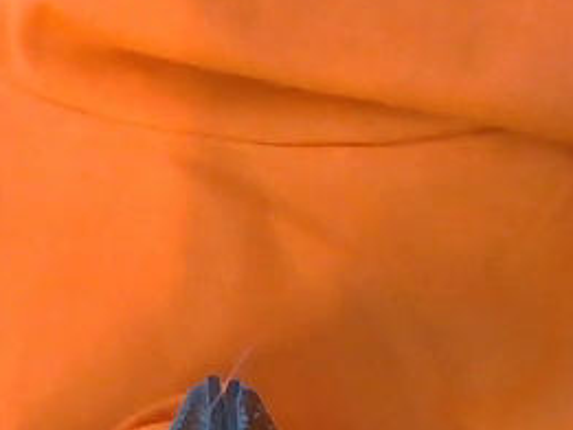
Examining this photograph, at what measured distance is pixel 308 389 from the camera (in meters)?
0.19

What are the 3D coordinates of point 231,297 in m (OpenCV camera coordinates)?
(-0.012, 0.018, 0.188)

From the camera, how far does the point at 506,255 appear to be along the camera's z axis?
17.4 cm

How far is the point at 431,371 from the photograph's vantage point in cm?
18.0

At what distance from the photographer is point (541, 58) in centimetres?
16.0

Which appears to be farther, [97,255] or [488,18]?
[97,255]

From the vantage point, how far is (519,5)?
16.4cm

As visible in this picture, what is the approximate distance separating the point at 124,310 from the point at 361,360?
0.06m

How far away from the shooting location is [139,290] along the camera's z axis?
0.19 m

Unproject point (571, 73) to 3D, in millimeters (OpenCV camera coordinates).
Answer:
(50, -25, 157)

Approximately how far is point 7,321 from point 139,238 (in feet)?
0.13

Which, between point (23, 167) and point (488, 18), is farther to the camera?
point (23, 167)

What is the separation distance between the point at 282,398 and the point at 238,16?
0.08 m

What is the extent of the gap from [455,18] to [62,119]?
88 millimetres

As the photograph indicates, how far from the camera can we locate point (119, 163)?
19.1cm

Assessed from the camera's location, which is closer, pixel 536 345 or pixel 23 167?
pixel 536 345

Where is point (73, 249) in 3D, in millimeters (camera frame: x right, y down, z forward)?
(-49, 8, 196)

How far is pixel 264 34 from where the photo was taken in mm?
171

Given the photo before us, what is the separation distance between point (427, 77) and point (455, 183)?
0.02 meters

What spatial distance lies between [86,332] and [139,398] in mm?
20

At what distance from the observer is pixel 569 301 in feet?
0.56
